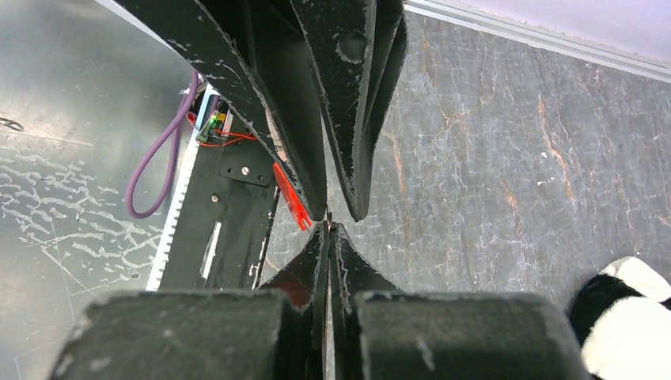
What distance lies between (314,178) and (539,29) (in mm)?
630

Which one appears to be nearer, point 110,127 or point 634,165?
point 110,127

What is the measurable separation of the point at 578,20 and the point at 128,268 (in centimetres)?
78.8

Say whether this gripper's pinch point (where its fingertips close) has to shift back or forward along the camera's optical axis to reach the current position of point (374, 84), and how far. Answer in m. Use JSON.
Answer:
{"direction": "back", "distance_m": 0.029}

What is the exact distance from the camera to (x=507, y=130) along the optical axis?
524 mm

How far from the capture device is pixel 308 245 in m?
0.116

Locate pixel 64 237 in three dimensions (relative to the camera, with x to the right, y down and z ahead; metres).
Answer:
(-0.327, 0.056, 0.411)

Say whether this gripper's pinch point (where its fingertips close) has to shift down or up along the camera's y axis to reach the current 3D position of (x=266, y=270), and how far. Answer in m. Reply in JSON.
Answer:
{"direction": "down", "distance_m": 0.085}

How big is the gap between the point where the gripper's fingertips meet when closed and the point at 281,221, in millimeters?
313

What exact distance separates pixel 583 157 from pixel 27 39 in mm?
813

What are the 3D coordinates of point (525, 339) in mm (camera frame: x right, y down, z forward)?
(17, 13, 31)

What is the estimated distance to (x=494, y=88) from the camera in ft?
1.751

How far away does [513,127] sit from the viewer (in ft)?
1.727

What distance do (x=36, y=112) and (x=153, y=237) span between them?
22.0 centimetres

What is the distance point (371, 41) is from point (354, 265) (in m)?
0.059

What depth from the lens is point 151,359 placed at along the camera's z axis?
0.030 metres

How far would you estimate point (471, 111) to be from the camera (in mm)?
521

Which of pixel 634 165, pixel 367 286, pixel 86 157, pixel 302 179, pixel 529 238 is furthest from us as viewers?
pixel 634 165

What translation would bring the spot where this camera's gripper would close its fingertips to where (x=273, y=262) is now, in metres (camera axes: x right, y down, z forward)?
(-0.077, 0.075, 0.293)

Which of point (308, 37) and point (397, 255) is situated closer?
point (308, 37)

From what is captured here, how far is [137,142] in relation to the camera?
1.452 ft

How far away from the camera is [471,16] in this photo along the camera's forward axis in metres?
0.556

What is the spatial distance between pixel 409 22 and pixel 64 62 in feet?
1.613

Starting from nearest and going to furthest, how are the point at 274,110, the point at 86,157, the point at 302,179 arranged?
the point at 274,110, the point at 302,179, the point at 86,157

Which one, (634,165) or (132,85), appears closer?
(132,85)

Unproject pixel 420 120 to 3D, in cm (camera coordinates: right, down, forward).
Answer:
(12.9, -10.4, 50.6)

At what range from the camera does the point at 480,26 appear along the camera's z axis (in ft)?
1.820
